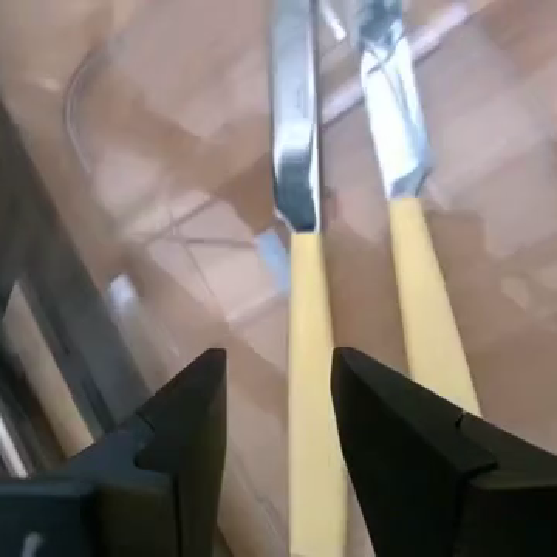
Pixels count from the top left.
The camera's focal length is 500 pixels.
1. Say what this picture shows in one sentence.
A black gripper is positioned over one of two yellow-handled metal utensils lying on a clear, reflective surface.
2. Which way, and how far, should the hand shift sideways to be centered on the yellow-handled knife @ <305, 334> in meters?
right by 0.016 m
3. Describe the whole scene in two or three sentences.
Two metal utensils with pale yellow handles, at least one of them a knife, lie side by side on a clear, shiny surface with brownish tones showing through. The dark jaws of a gripper reach in from the bottom of the view, on either side of one handle. A dark, blurry structure runs along the left edge.
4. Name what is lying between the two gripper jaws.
A yellow knife handle
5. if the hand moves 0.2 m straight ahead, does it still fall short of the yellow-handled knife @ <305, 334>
nope
